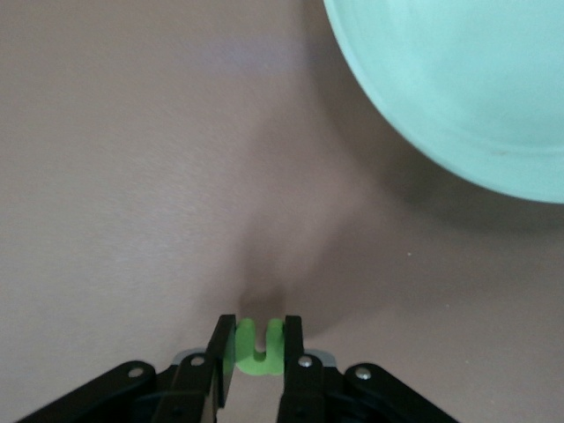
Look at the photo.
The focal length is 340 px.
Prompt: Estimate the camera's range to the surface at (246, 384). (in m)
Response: 0.176 m.

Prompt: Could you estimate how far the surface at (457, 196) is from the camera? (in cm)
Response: 15.6 cm.

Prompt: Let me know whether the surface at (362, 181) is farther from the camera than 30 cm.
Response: No.

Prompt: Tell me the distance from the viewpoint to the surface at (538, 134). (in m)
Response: 0.144 m.

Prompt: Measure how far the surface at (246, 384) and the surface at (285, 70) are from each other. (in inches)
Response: 6.1 in.

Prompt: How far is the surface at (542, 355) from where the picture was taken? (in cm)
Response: 16.6 cm.

